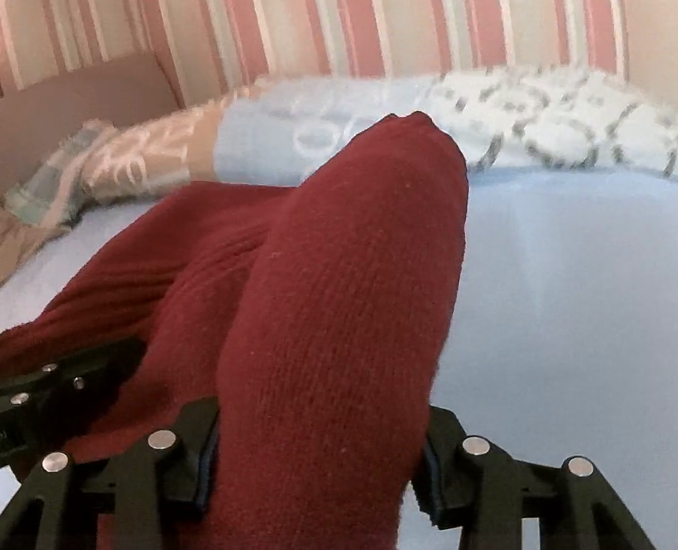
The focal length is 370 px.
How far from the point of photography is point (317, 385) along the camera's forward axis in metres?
0.09

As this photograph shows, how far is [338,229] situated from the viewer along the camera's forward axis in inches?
4.99

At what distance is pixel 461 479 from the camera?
0.07 metres

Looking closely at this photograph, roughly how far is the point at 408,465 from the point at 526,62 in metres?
1.63

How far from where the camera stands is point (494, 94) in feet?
2.25

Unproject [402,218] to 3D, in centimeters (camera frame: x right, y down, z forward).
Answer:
(2.4, -2.1, 13.7)

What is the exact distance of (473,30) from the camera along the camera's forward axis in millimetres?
1190

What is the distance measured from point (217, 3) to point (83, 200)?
114.5 cm

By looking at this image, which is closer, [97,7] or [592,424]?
[592,424]

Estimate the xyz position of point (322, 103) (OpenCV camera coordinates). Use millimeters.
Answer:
(-31, -363, 725)

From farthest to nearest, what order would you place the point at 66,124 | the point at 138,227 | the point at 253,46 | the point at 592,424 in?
the point at 253,46 → the point at 66,124 → the point at 592,424 → the point at 138,227

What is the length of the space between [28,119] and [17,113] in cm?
6.1

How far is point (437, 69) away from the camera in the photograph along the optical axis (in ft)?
4.38

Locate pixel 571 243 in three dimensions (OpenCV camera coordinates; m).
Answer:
(0.314, -0.044, 0.428)

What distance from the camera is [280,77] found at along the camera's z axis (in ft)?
4.62

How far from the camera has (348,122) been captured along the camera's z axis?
0.66 metres

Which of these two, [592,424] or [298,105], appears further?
[298,105]

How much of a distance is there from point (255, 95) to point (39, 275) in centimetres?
76.4

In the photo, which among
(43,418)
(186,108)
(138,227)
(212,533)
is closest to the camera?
(212,533)

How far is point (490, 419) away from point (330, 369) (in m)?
0.23

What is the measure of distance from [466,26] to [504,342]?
1421mm

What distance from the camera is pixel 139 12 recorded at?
1.40 m

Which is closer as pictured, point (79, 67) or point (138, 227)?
point (138, 227)
